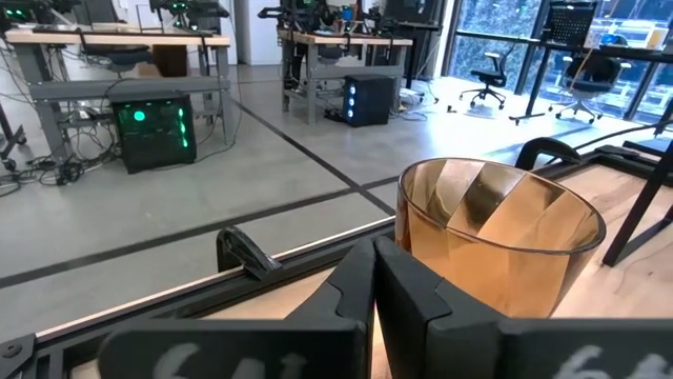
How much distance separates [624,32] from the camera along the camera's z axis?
362.9 cm

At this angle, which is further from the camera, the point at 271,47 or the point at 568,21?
the point at 271,47

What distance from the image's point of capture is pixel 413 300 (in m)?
0.07

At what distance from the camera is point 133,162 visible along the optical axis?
236.1cm

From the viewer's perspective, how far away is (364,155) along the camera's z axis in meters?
2.96

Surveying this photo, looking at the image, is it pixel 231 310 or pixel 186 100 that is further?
pixel 186 100

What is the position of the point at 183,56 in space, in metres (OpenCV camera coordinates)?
(-1.227, -1.074, 2.653)

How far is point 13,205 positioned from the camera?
1.91m

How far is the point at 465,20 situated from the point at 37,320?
20.101 ft

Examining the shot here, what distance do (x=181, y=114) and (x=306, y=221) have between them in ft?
4.18

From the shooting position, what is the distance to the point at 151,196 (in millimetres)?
2113

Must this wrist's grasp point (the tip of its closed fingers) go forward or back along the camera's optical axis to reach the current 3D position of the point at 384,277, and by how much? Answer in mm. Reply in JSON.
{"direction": "back", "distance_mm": 23}

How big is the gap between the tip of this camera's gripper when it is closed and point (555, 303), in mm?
90

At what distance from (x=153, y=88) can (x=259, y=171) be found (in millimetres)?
921

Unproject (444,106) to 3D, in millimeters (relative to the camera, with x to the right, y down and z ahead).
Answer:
(1421, -1175, 4626)

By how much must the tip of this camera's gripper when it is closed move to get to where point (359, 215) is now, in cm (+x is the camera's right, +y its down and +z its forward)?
(10.8, 11.6, 198.6)

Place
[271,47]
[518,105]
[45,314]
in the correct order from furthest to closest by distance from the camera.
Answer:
1. [271,47]
2. [518,105]
3. [45,314]

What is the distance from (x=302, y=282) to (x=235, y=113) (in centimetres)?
375.1

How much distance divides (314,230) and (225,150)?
4.467ft

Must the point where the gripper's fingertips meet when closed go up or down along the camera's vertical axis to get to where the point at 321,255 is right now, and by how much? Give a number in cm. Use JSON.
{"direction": "down", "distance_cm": 4.3}

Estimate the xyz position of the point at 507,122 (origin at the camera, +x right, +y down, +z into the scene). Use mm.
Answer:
(2112, -890, 4272)

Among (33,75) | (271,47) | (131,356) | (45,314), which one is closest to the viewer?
(131,356)

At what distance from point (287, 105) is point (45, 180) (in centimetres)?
244.6

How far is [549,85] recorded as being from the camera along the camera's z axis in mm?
4739

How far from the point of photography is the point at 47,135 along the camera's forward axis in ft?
7.20

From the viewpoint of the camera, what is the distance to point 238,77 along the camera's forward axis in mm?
5325
